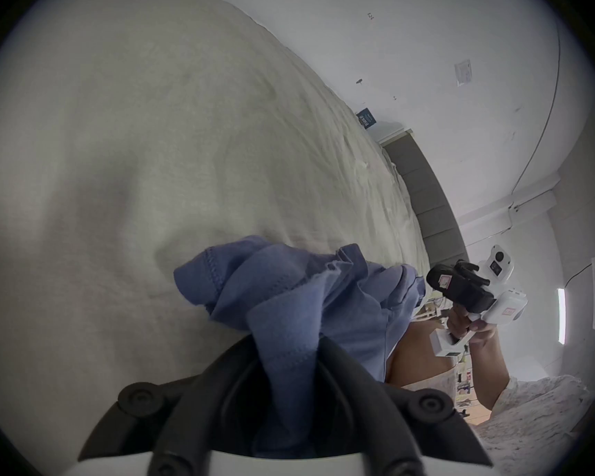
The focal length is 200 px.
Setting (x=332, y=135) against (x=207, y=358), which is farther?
(x=332, y=135)

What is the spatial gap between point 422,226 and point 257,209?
4.071ft

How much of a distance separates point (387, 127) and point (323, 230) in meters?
1.523

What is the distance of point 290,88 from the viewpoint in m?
0.291

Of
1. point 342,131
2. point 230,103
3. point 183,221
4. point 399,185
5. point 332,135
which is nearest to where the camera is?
point 183,221

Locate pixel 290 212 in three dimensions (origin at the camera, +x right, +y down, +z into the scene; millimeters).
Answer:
(-6, -22, 166)

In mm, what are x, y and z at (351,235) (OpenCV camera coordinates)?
(72, -3, 255)

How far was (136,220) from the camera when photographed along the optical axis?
0.071m

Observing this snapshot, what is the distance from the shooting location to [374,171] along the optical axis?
24.59 inches

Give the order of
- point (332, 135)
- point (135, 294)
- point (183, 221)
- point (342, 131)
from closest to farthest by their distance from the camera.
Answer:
point (135, 294)
point (183, 221)
point (332, 135)
point (342, 131)

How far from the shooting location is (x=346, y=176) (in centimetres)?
33.2

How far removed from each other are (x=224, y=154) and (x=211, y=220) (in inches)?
2.15

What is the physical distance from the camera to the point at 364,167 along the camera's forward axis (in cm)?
50.9

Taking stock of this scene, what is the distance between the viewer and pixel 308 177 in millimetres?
214

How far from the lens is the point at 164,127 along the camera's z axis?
0.092 metres

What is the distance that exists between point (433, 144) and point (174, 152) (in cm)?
211.7

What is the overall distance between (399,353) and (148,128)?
603 millimetres

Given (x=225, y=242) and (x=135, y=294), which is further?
(x=225, y=242)

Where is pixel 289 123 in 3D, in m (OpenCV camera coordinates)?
(-0.009, -0.149, 0.227)

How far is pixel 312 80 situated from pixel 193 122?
2.000ft

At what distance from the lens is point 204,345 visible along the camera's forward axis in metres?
0.080

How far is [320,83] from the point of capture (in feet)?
2.008

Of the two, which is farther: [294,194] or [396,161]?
[396,161]
